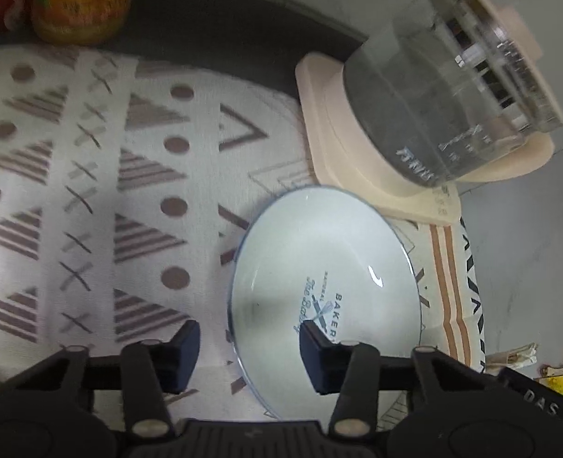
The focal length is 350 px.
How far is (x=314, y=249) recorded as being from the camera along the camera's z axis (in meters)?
0.247

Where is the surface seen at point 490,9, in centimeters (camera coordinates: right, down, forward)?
(12.9, -13.2, 14.7)

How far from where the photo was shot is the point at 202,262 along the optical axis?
20.5 cm

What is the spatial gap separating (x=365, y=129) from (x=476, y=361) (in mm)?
304

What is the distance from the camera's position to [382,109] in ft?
0.769

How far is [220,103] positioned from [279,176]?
0.071 m

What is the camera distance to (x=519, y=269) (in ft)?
2.520

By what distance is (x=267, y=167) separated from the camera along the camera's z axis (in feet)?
0.828

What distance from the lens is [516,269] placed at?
30.53 inches

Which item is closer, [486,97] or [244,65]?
[486,97]

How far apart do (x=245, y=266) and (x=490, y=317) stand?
35.98 inches

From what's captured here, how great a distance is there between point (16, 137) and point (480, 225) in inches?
40.78

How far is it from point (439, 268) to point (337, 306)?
0.168 metres

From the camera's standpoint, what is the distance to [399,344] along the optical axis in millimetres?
250

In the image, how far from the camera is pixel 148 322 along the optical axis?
0.177 metres

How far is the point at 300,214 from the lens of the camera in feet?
0.760

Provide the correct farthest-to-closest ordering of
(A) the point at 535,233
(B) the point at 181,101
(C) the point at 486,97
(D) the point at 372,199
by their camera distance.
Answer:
(A) the point at 535,233, (D) the point at 372,199, (B) the point at 181,101, (C) the point at 486,97

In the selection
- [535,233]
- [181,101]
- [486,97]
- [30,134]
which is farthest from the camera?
[535,233]

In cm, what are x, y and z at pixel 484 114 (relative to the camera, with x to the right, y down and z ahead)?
(13.8, -7.8, 19.3)

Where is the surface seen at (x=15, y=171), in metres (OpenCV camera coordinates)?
(-0.153, -0.036, 0.154)

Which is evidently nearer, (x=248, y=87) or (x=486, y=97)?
(x=486, y=97)

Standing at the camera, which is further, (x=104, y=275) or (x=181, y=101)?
(x=181, y=101)

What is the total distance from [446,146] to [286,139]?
0.125 metres
